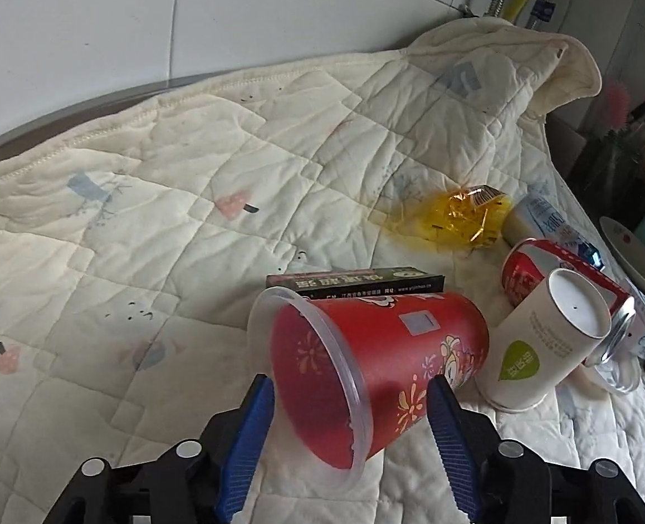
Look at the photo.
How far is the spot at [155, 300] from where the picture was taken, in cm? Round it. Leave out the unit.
21

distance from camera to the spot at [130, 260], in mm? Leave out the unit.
216

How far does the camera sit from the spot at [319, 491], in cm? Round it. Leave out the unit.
14

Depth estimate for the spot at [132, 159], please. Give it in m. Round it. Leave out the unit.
0.20

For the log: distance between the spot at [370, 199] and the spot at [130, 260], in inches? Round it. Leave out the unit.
8

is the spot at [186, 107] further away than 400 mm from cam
nope

